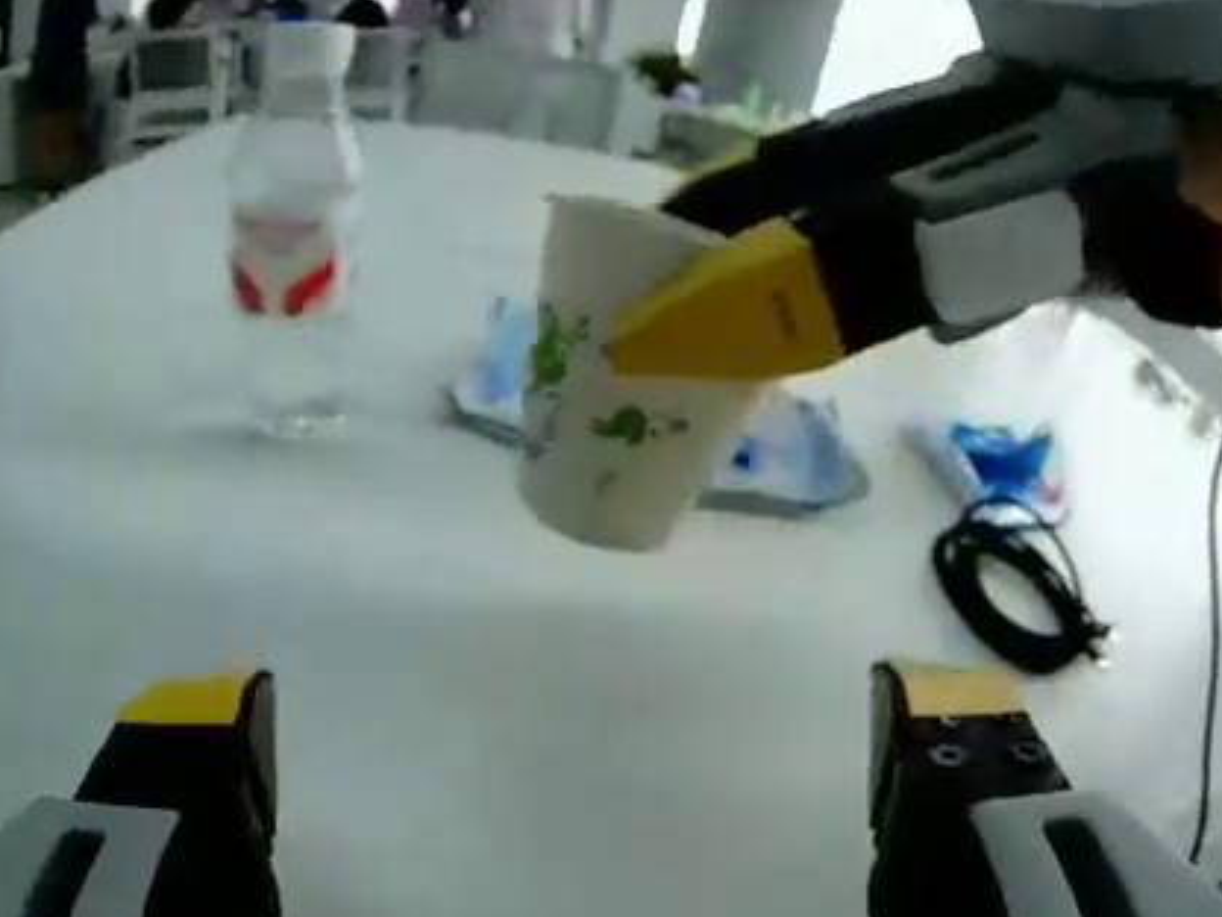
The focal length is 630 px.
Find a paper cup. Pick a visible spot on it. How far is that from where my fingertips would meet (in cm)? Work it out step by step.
Where the fingertips would meet: pixel (539, 650), depth: about 12.4 cm
Paper cup: pixel (624, 451), depth: about 14.6 cm
Forward = object depth - fingertip depth = 14.6 - 12.4 = 2.2 cm
Right of the fingertips: about 2.0 cm
Down from the fingertips: about -4.1 cm
Straight-line distance = sqrt(forward^2 + right^2 + down^2) = sqrt(2.2^2 + 2.0^2 + (-4.1)^2) = 5.1 cm
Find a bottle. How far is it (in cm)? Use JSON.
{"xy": [298, 148], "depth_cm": 20.1}
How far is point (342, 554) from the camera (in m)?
0.22
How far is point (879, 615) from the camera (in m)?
0.24
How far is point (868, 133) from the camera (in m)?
0.14
